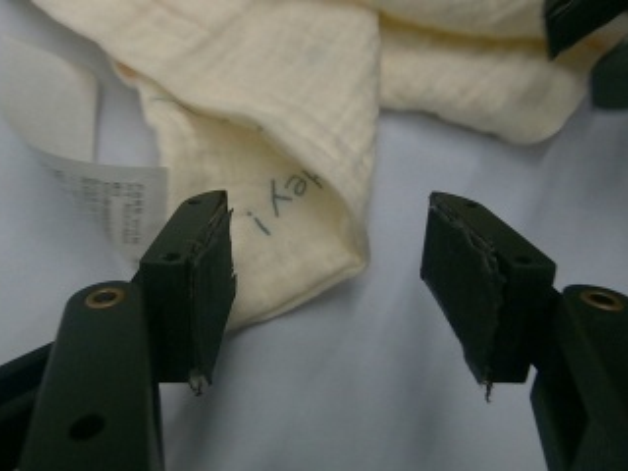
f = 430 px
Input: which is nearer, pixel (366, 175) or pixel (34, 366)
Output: pixel (34, 366)
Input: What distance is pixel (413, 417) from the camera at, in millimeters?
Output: about 114 mm
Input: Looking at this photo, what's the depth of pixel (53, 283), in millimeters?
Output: about 111 mm
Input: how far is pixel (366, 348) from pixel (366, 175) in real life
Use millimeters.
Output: about 51 mm
